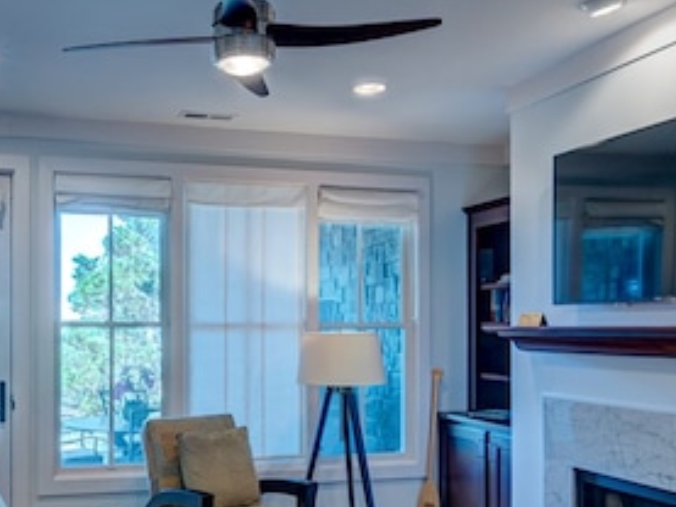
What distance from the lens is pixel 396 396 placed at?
5127 millimetres

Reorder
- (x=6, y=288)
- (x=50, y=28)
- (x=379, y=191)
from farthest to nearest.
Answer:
(x=379, y=191) > (x=6, y=288) > (x=50, y=28)

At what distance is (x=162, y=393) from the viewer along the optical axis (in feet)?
14.8

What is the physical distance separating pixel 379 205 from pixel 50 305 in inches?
85.2

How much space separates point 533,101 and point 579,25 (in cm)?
64

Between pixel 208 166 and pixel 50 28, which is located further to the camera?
pixel 208 166

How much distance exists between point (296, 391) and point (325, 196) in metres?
1.24

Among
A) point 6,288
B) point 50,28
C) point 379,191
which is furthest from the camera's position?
point 379,191

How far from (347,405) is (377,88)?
1.78 metres

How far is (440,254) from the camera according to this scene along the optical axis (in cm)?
530

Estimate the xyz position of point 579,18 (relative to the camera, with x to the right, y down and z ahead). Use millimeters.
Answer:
(900, -892, 3322)

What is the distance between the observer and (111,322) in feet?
14.4

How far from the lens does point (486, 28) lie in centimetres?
336

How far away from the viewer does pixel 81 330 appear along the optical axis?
4.32 m

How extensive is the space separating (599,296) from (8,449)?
122 inches

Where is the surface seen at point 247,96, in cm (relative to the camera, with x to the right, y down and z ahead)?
(-49, -80, 411)

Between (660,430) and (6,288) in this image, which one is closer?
(660,430)

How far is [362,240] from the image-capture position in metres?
5.13

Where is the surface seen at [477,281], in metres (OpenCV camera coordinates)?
(0.87, 0.20, 5.29)

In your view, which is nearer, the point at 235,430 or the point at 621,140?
the point at 621,140

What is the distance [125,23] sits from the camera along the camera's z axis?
3.04 metres

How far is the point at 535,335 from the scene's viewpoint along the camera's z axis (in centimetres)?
368

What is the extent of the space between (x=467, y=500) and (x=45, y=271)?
285 cm
